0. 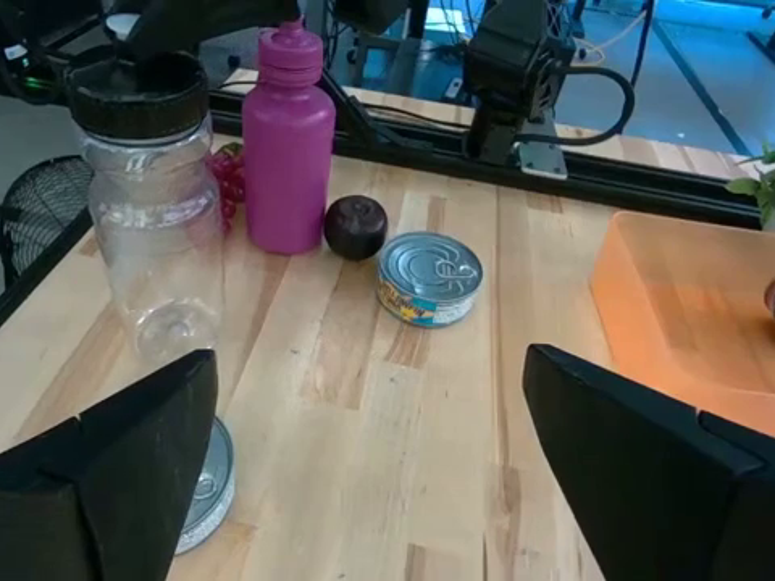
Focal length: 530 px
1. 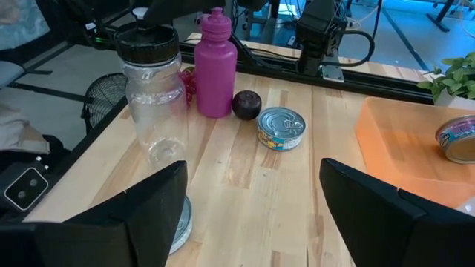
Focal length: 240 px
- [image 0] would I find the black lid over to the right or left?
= left
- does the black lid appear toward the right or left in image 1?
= left
